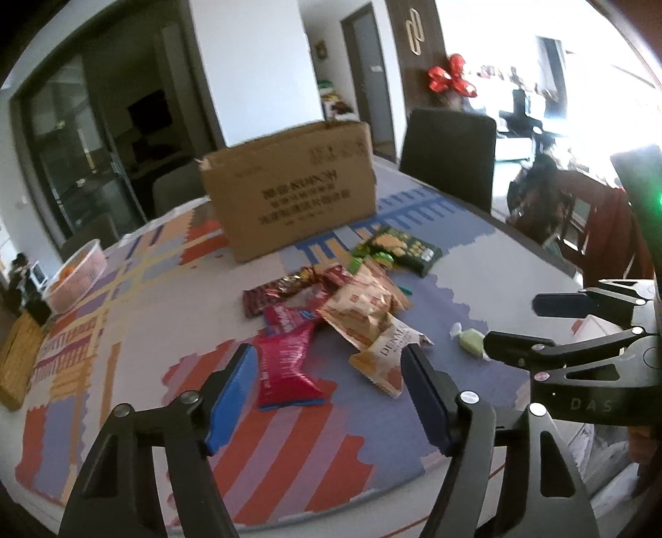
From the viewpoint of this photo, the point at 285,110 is 1.22 meters away.
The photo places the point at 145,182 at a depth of 2.56 meters.
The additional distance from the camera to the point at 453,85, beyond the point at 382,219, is 1.36 meters.
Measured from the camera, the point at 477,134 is 0.58 meters away.
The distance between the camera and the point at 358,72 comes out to 2.61 meters.
